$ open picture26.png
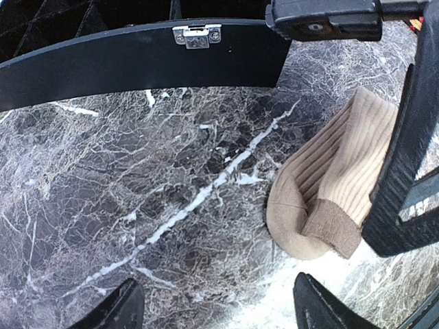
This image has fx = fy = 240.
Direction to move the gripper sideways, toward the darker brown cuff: right.
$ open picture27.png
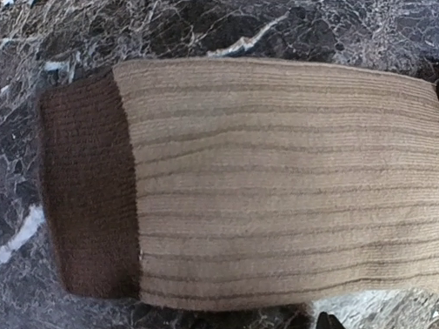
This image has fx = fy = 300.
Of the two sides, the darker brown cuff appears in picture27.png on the left.
